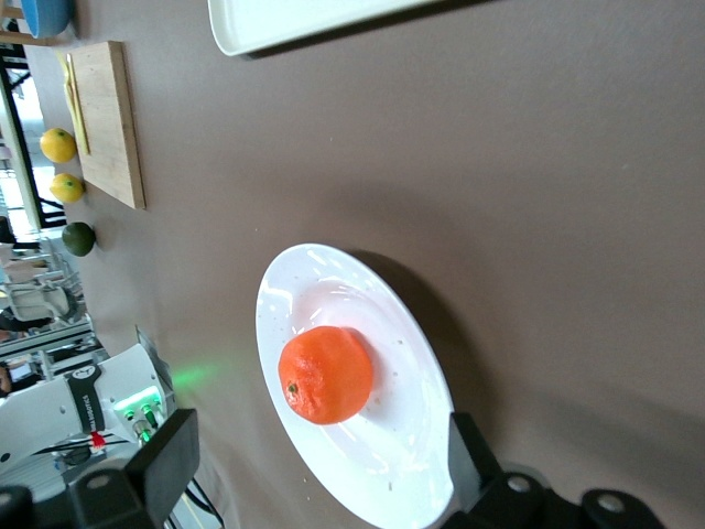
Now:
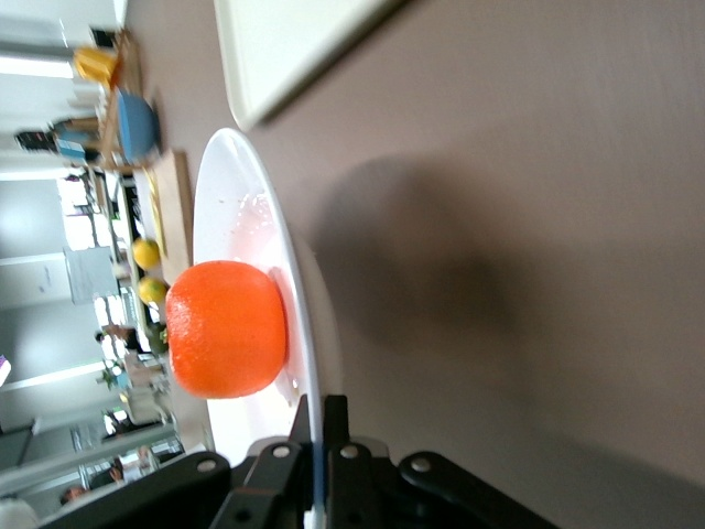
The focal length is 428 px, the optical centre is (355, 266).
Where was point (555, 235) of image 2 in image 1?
[512, 216]
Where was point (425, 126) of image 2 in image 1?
[426, 113]
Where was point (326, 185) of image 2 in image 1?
[320, 133]
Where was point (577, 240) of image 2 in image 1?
[526, 222]
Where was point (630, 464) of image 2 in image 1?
[532, 354]
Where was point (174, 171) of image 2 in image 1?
[110, 66]
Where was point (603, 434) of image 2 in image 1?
[519, 338]
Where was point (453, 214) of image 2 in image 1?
[439, 185]
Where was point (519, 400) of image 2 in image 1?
[469, 316]
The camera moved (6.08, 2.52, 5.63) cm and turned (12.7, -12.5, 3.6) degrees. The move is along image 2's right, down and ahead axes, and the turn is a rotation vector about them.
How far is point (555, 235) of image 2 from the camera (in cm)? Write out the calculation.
Same point in image 1: (512, 216)
Lens distortion: small
Without the rotation = (512, 216) rotated by (-12.7, 12.5, -3.6) degrees = (628, 297)
Shift in x = 628 - 555 = 73 px
Pixels from centre = 628 - 355 = 273 px
Depth = (focal length · move right - pixels from centre · move ahead) / shift = (428 · 6.08 - 273 · 5.63) / 73 = (2602.24 - 1536.99) / 73 = 1065.25 / 73 = 14.6 cm
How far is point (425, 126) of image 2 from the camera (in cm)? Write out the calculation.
Same point in image 1: (426, 113)
Lens distortion: small
Without the rotation = (426, 113) rotated by (-12.7, 12.5, -3.6) degrees = (513, 201)
Shift in x = 513 - 425 = 88 px
Pixels from centre = 513 - 355 = 158 px
Depth = (focal length · move right - pixels from centre · move ahead) / shift = (428 · 6.08 - 158 · 5.63) / 88 = (2602.24 - 889.54) / 88 = 1712.7 / 88 = 19.5 cm
